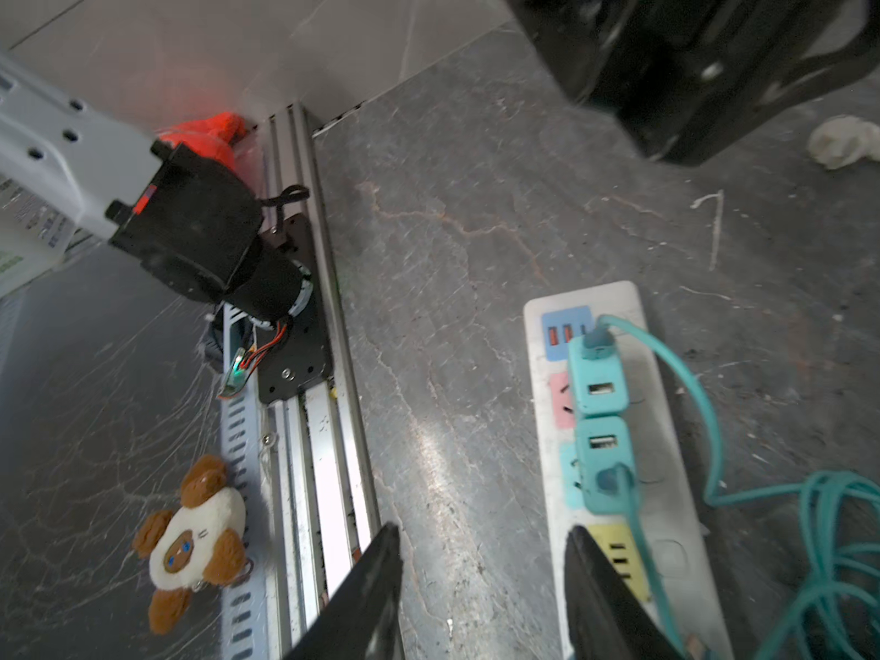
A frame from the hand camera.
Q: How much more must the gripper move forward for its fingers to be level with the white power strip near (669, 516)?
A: Roughly 2.8in ahead of the tips.
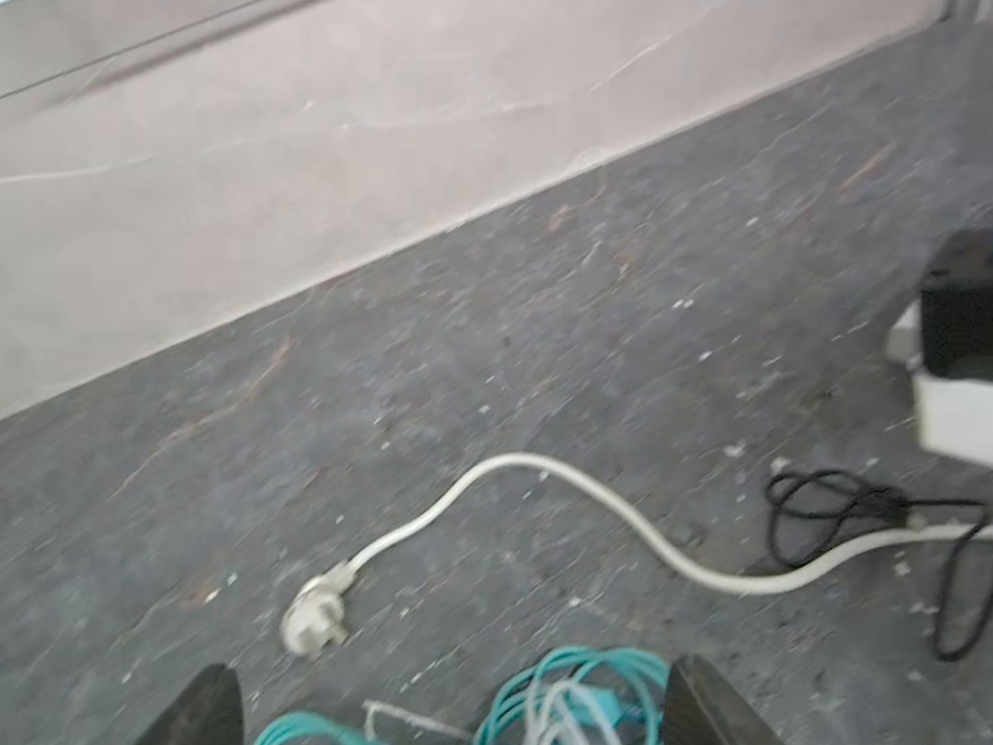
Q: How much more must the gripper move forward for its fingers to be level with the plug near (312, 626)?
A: Roughly 7.0in ahead of the tips.
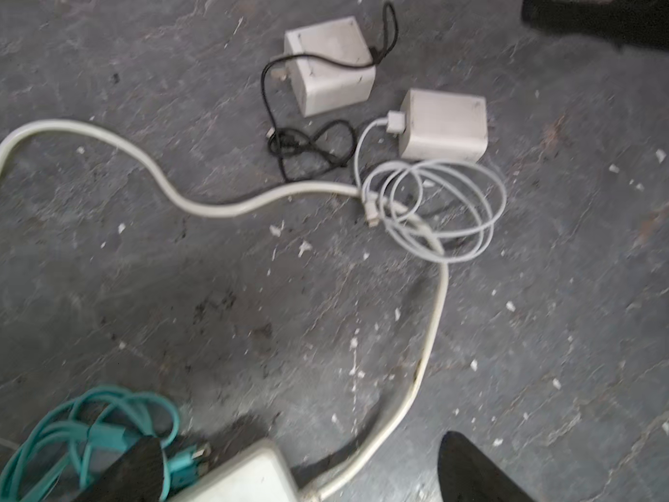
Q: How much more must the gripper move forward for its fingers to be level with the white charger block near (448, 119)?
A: Roughly 7.9in ahead of the tips.
